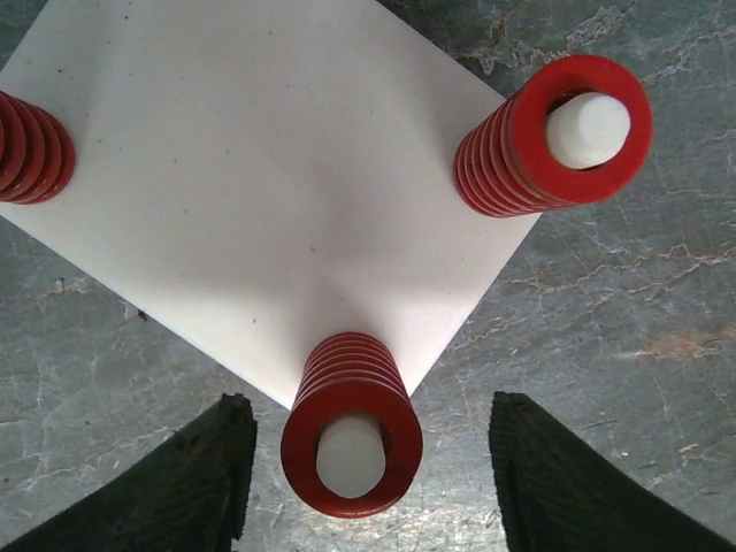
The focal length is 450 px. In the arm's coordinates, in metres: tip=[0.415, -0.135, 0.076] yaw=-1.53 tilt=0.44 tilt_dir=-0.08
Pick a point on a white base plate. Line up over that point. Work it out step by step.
White base plate: pixel (261, 196)
Where the gripper would land: (378, 438)
Error right in the picture ≈ -0.034 m
Error up in the picture ≈ 0.060 m
Picture right, in the arm's axes = (cos(yaw), sin(yaw)) = (cos(-1.53), sin(-1.53)) = (0.041, -0.999)
Picture up, in the arm's axes = (-sin(yaw), cos(yaw)) = (0.999, 0.041)
Move = error right × picture right + error up × picture up = -0.034 × (0.041, -0.999) + 0.060 × (0.999, 0.041) = (0.059, 0.036) m
Goal = tip + move = (0.415, -0.135) + (0.059, 0.036) = (0.474, -0.099) m
Distance to move = √(0.059² + 0.036²) = 0.069 m
Already lined up (within 0.02 m)? 0.069 ≥ 0.02, so no
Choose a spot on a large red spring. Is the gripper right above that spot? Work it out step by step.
Large red spring: pixel (37, 148)
Where the gripper would land: (378, 438)
Error right in the picture ≈ -0.090 m
Error up in the picture ≈ 0.070 m
Picture right, in the arm's axes = (cos(yaw), sin(yaw)) = (cos(-1.53), sin(-1.53)) = (0.041, -0.999)
Picture up, in the arm's axes = (-sin(yaw), cos(yaw)) = (0.999, 0.041)
Move = error right × picture right + error up × picture up = -0.090 × (0.041, -0.999) + 0.070 × (0.999, 0.041) = (0.066, 0.093) m
Goal = tip + move = (0.415, -0.135) + (0.066, 0.093) = (0.481, -0.042) m
Distance to move = √(0.066² + 0.093²) = 0.114 m
Lined up (within 0.02 m)? 0.114 ≥ 0.02, so no
